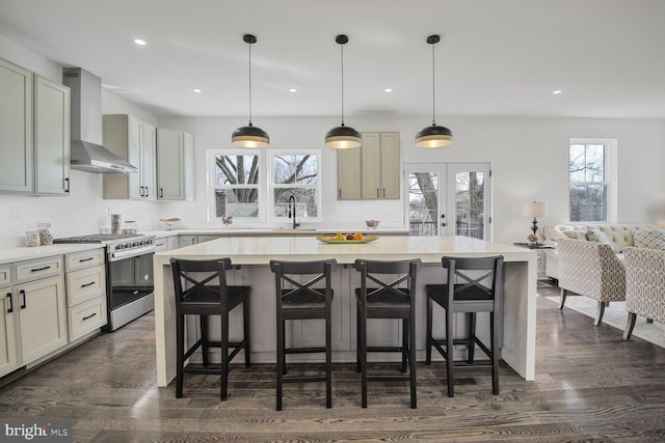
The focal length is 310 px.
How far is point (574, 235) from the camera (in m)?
4.176
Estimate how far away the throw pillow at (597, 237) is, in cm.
381.5
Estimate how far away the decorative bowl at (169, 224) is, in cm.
505.5
